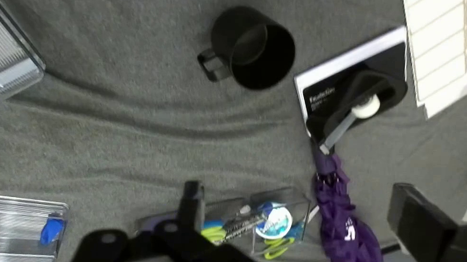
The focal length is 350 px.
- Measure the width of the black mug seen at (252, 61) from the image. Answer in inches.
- Close to 4.4 in.
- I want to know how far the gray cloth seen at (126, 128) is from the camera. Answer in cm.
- Close to 50.7 cm.
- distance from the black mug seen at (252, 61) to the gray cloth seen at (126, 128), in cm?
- Around 20.5 cm, point to point.
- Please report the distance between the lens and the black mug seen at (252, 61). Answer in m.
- Estimated at 0.471 m.
